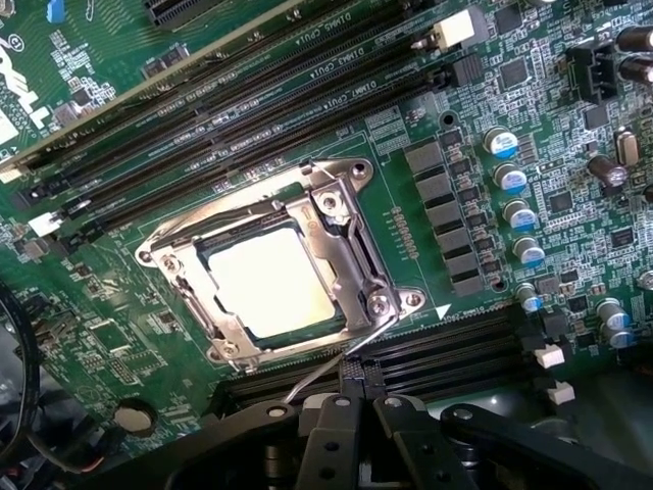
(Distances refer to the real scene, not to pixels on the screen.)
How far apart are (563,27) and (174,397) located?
220 mm

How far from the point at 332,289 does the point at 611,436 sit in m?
0.118

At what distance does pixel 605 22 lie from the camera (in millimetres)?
109

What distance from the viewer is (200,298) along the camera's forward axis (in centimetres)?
16.3

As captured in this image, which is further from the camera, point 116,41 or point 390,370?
point 390,370

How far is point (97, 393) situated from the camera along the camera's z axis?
0.210 metres

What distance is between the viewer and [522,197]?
0.134m

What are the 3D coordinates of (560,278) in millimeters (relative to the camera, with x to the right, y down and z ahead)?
(87, 11, 147)

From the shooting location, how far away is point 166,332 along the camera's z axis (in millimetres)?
183

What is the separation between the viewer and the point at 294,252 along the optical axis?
14.6 cm

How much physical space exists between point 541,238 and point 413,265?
4.5 cm

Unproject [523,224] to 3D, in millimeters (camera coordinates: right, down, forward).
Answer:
(64, -8, 130)

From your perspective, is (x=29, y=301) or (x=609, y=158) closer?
(x=609, y=158)

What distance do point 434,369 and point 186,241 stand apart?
113mm

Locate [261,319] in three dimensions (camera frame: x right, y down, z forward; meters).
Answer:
(-0.026, 0.028, 0.162)

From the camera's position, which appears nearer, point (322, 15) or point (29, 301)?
point (322, 15)

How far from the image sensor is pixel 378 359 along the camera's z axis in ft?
0.557

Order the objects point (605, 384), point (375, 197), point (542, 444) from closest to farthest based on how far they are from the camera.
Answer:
1. point (542, 444)
2. point (375, 197)
3. point (605, 384)

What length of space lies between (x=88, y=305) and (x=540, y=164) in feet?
0.631

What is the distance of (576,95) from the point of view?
0.388 feet

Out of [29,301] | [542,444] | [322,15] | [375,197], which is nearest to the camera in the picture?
[542,444]

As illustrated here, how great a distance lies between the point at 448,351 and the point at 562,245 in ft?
0.195

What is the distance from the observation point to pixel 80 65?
0.429 feet
